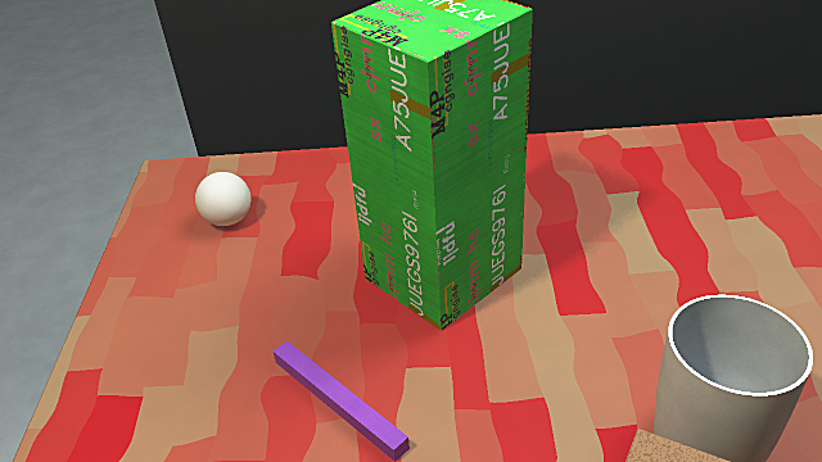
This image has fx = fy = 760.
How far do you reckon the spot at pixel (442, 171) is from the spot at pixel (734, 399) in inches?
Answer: 7
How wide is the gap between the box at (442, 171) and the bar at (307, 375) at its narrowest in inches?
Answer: 3
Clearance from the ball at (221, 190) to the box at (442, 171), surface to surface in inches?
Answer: 5
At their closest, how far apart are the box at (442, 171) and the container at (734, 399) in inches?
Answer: 5
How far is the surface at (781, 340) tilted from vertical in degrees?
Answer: 0
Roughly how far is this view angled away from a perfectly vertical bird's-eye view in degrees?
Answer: 51
